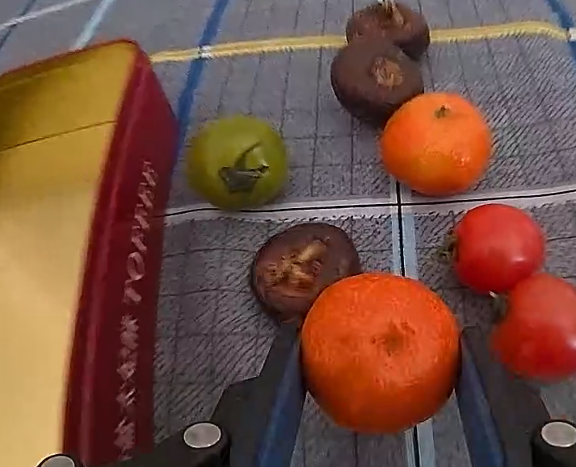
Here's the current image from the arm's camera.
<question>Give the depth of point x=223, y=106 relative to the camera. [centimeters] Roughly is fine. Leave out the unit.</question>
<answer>24</answer>
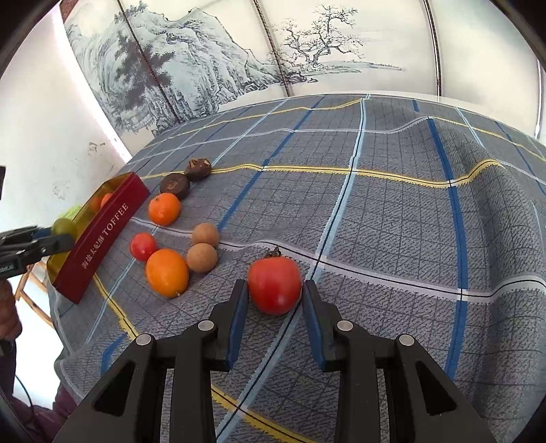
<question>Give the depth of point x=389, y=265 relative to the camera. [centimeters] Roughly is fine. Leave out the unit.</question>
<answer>12</answer>
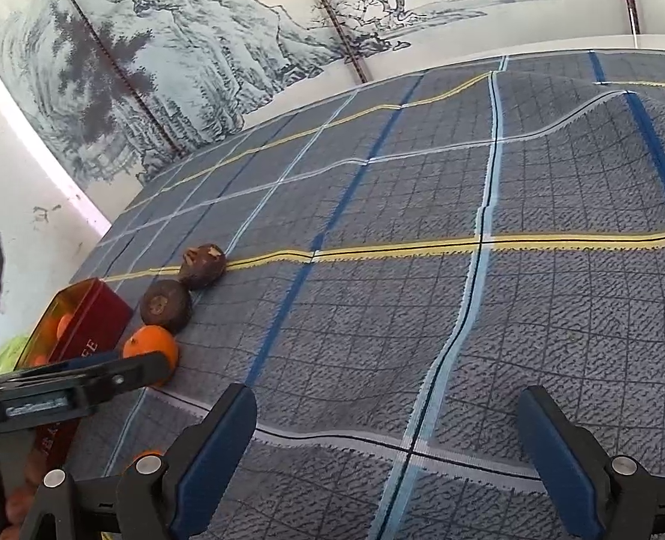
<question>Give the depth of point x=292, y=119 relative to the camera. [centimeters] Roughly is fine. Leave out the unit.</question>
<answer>52</answer>
